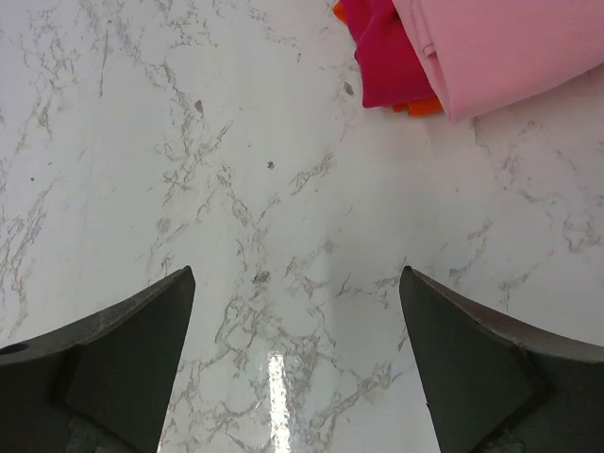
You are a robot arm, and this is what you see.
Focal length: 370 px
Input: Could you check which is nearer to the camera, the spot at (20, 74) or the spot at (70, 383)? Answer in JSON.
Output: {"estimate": "spot at (70, 383)"}
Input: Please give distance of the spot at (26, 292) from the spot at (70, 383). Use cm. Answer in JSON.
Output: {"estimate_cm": 30.8}
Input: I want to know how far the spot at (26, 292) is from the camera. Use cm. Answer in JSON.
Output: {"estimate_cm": 31.2}
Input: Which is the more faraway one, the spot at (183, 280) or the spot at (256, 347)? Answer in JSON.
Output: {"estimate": "spot at (256, 347)"}
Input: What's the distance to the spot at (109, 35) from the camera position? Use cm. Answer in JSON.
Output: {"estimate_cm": 38.4}
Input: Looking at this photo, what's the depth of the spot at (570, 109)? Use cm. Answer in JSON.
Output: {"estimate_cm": 21.9}
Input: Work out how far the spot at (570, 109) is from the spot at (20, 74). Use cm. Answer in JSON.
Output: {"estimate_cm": 52.9}
